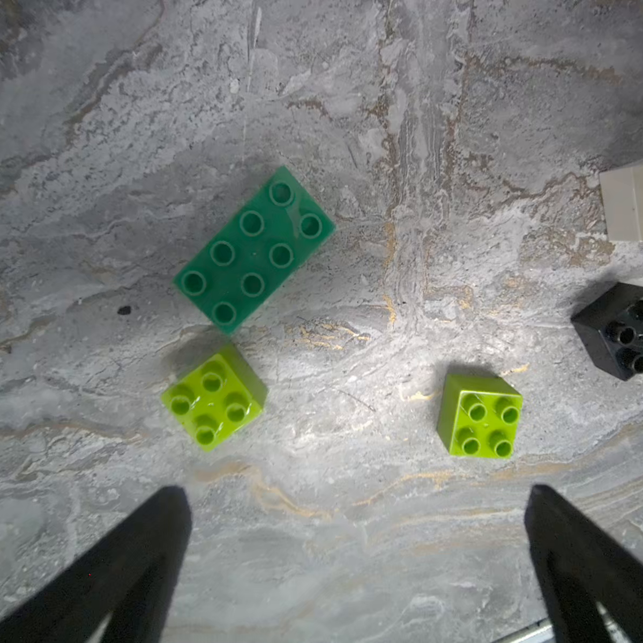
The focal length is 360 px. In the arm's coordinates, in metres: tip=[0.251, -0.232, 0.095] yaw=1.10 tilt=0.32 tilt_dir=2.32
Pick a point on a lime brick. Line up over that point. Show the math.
Lime brick: pixel (217, 398)
Going straight down, the gripper lands at: (338, 384)
Offset right in the image ≈ -0.054 m
Offset up in the image ≈ 0.004 m
Image right, in the arm's axes = (cos(yaw), sin(yaw)) = (cos(1.10), sin(1.10)) = (0.454, 0.891)
Image up, in the arm's axes = (-sin(yaw), cos(yaw)) = (-0.891, 0.454)
Move = offset right × image right + offset up × image up = -0.054 × (0.454, 0.891) + 0.004 × (-0.891, 0.454) = (-0.028, -0.046) m
Goal = tip + move = (0.251, -0.232) + (-0.028, -0.046) = (0.223, -0.278) m
Distance to move = √((-0.028)² + (-0.046)²) = 0.054 m
Lined up before the move (within 0.02 m)? 0.054 ≥ 0.02, so no
